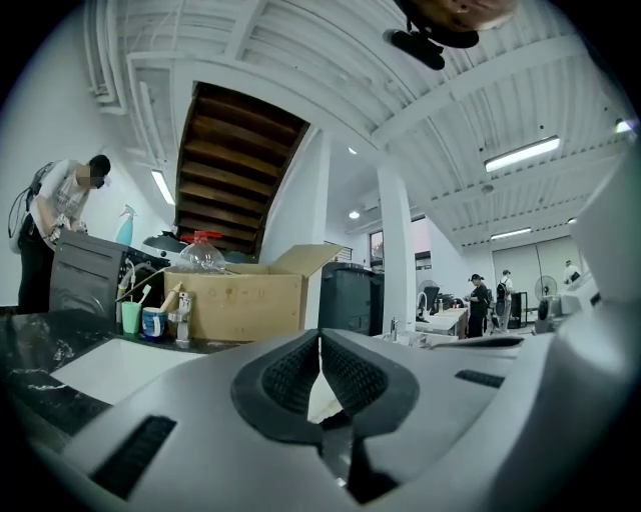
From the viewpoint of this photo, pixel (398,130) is 4.0 feet away.
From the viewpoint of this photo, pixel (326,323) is 3.6 feet away.
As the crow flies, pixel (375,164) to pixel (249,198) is 5.5 feet.
